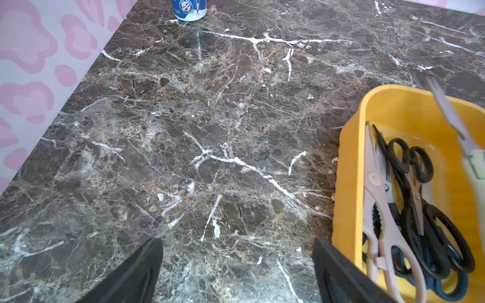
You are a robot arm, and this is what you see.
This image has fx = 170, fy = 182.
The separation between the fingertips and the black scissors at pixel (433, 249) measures twenty-three centimetres.
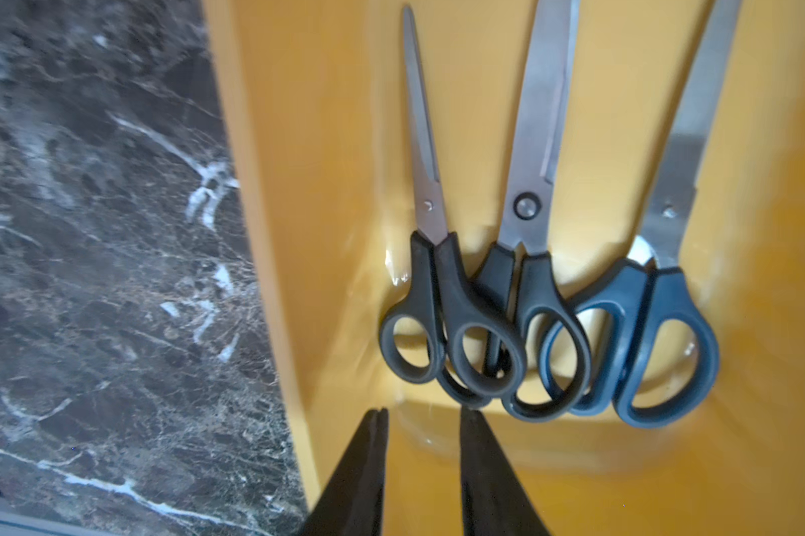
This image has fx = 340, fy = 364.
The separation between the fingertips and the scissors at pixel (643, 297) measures ten centimetres.
